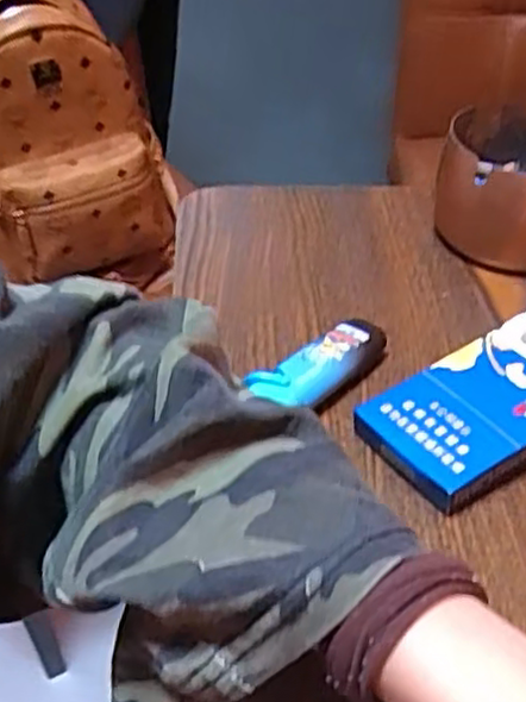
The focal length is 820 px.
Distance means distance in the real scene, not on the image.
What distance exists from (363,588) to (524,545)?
0.101 m

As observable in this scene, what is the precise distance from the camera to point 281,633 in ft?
0.669

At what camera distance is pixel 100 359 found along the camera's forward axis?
28.1 cm

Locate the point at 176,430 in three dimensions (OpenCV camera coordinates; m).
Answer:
(-0.023, 0.023, 0.232)

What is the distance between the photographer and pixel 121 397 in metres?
0.267

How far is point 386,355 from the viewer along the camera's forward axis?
360 mm

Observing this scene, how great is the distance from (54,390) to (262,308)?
12.7 centimetres

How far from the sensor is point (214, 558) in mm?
208

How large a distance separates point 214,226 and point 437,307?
124 mm

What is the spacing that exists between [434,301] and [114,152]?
1.860 feet

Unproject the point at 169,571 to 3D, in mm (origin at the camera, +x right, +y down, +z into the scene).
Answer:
(-24, 57, 208)

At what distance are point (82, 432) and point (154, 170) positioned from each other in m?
0.706

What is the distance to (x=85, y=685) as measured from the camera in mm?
1072

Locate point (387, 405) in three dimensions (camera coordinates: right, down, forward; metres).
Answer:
(0.048, 0.022, 0.315)

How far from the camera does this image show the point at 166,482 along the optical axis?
0.230m

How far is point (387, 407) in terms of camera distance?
0.315 m

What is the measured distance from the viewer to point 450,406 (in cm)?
31.3

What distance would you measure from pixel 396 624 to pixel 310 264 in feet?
0.817
